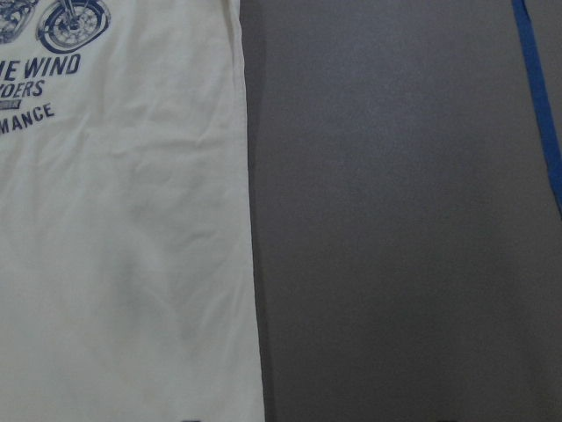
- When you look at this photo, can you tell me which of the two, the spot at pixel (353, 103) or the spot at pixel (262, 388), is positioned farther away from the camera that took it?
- the spot at pixel (353, 103)
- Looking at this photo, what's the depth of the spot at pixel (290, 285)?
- 21.7 centimeters
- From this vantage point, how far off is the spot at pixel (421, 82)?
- 25.7 centimeters
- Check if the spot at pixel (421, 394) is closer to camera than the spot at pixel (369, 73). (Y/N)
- Y
